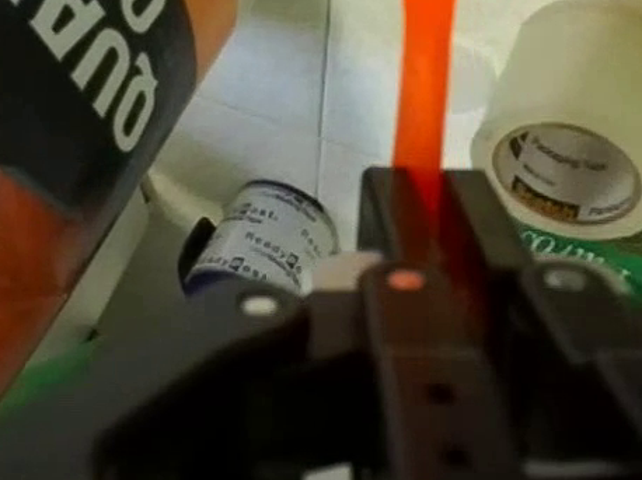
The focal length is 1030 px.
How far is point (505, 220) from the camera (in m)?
0.147
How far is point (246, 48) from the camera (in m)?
0.396
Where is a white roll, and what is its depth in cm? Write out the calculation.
Location: (585, 109)
Edges: (554, 233), (613, 4)
Apparent size = sqrt((613 - 554)^2 + (233 - 4)^2) = 236 px
Actual size: about 7.3 cm
Depth = focal length * actual size / apparent size = 1030 * 7.3 / 236 = 31.9 cm
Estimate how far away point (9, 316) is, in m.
0.219
